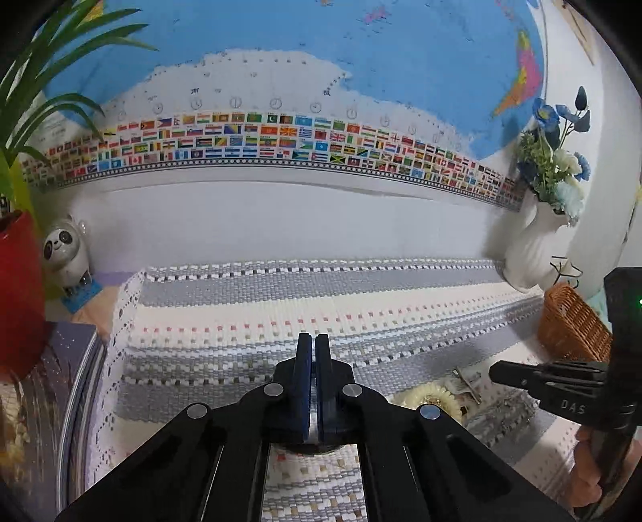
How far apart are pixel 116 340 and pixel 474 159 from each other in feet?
1.649

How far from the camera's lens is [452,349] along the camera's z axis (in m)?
0.234

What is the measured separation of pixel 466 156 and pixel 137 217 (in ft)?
1.463

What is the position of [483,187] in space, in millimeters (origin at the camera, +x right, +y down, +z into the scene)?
(276, -143, 321)

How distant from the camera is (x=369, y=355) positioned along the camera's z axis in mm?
220

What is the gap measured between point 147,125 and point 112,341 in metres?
0.220

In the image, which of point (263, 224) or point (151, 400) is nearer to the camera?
point (151, 400)

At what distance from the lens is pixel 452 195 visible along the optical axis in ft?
1.042

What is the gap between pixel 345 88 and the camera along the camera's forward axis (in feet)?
0.678

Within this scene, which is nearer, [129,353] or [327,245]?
[129,353]

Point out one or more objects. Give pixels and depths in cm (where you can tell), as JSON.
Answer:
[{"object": "panda figurine", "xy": [66, 253]}, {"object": "silver hair clip", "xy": [468, 382], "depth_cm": 19.8}, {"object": "white vase", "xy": [530, 253]}]

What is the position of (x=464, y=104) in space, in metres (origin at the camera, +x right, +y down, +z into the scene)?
(0.204, -0.233, 0.232)

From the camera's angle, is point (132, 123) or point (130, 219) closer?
point (132, 123)

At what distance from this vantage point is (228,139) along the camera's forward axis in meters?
0.215

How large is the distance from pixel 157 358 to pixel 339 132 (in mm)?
286

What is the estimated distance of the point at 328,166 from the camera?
25.8 cm

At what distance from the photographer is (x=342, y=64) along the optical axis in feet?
0.620

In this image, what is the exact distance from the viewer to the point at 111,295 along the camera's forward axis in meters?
0.229
